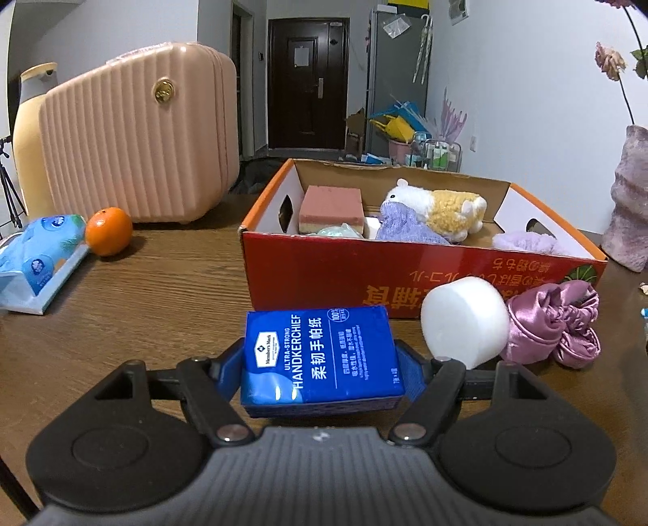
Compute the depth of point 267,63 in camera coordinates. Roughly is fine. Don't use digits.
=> Three hundred seventy centimetres
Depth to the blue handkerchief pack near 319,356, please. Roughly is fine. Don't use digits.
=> Thirteen centimetres
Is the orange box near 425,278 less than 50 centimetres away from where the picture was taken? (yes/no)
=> Yes
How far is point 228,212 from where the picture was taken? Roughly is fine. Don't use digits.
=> Forty-one centimetres
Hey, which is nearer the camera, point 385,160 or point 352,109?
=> Point 385,160
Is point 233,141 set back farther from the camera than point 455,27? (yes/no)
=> No
